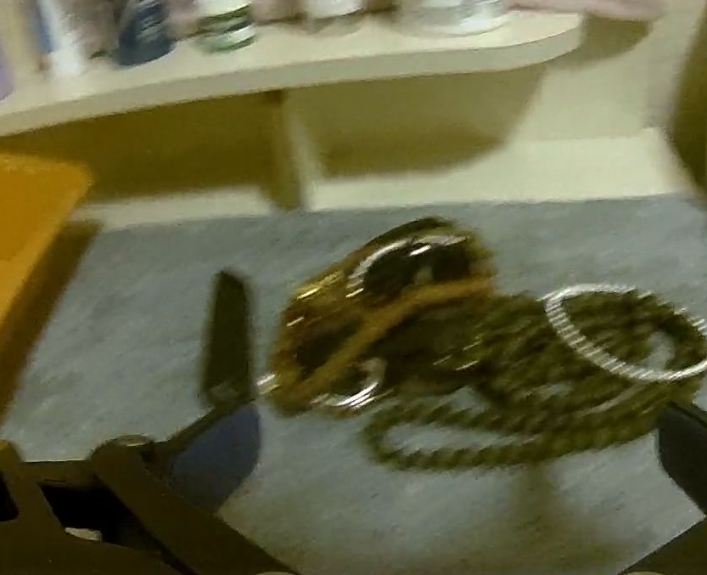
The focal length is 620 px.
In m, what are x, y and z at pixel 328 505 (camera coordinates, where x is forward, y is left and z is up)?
(0.213, 0.010, -0.076)

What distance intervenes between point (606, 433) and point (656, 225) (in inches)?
5.59

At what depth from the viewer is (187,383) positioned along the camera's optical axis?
270mm

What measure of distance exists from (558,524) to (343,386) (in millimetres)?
97

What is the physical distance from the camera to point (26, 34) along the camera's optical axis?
0.388 meters

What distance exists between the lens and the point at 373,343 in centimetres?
22.5

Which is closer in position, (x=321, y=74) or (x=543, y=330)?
(x=543, y=330)

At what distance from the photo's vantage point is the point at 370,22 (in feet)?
1.103

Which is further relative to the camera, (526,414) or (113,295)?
(113,295)

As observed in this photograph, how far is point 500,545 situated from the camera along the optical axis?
18.9cm

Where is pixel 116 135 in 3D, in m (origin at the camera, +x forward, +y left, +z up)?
(0.422, 0.172, 0.105)

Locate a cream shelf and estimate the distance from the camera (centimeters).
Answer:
(257, 74), 30.9 centimeters

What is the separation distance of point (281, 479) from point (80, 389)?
116 mm

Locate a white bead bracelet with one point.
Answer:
[631,337]

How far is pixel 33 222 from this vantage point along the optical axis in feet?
1.131

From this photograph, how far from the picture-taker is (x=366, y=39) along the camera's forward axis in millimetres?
316

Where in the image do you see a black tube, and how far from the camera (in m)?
(227, 337), 0.270 m

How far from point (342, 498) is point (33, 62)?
376mm

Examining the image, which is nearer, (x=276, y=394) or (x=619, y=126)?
(x=276, y=394)

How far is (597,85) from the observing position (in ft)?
1.225
